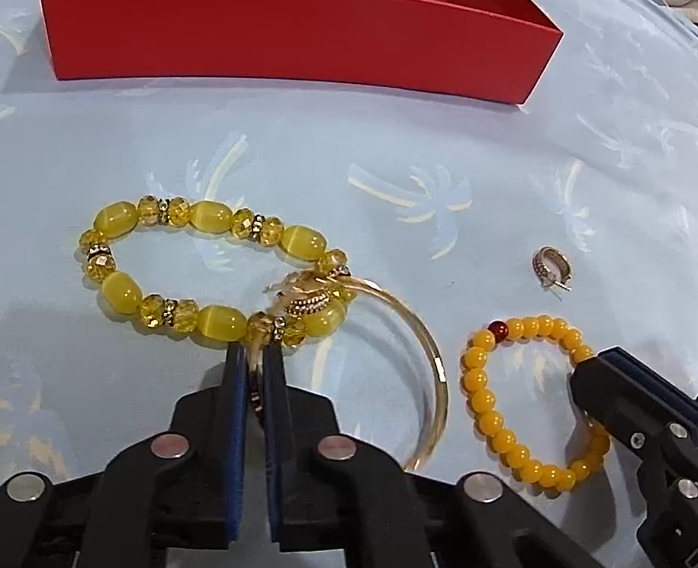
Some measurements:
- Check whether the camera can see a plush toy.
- nope
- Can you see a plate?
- nope
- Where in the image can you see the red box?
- (298,41)
